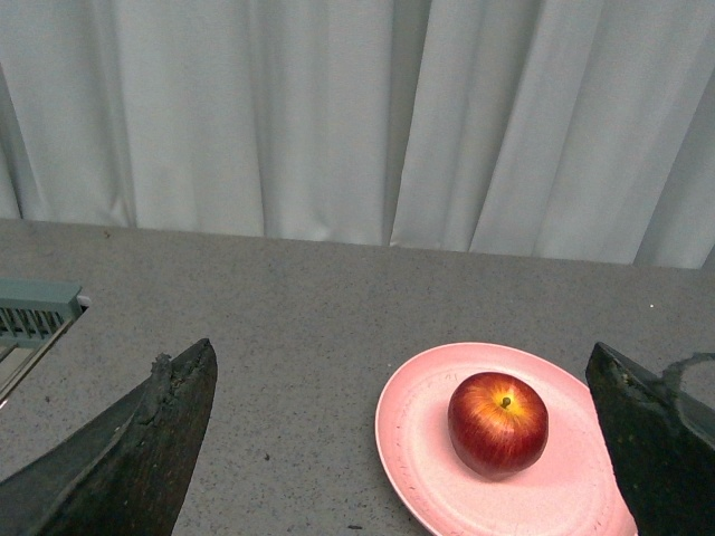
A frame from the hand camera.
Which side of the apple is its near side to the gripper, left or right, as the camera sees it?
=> Left.
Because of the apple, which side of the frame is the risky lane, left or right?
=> Right.
